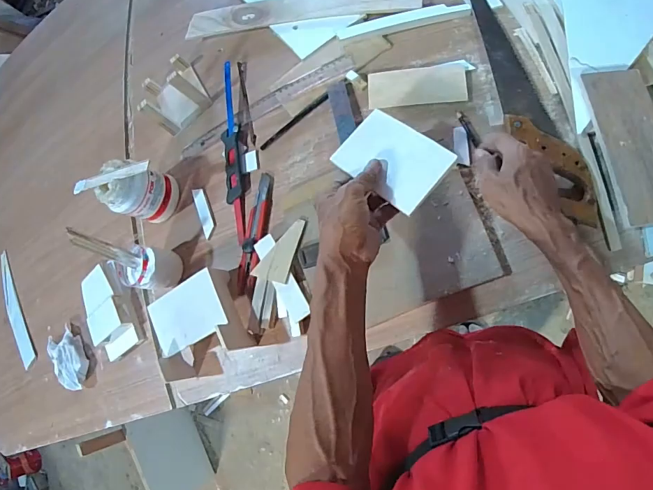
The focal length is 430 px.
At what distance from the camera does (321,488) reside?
31.7 cm

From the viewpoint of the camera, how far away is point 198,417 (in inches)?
58.39

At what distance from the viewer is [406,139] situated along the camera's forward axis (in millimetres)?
461

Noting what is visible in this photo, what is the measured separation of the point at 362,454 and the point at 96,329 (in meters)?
0.535

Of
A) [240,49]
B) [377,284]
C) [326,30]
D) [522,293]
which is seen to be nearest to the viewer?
[522,293]

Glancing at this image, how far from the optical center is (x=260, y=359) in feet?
1.948

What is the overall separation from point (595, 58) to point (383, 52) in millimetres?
306

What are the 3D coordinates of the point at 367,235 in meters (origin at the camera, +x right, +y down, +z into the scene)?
(0.041, -0.009, 0.430)

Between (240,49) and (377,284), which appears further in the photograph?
(240,49)

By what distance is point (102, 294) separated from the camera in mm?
659

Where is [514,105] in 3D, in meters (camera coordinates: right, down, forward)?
(0.235, -0.192, 0.506)

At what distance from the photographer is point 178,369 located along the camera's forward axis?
1.934ft

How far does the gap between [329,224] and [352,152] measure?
0.119 metres

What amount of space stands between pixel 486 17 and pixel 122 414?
894 millimetres

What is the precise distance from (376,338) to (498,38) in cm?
46.4

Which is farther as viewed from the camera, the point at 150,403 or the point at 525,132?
the point at 150,403

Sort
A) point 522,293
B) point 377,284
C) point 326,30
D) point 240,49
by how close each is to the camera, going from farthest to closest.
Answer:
1. point 240,49
2. point 326,30
3. point 377,284
4. point 522,293

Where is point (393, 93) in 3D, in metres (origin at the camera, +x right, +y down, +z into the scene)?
(0.085, -0.215, 0.577)

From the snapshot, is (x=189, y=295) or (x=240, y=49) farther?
(x=240, y=49)

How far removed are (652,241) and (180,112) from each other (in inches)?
29.80

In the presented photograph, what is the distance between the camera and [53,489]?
1.778 m

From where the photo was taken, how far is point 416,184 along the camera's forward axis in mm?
443

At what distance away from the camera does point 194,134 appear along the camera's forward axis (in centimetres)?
69.5
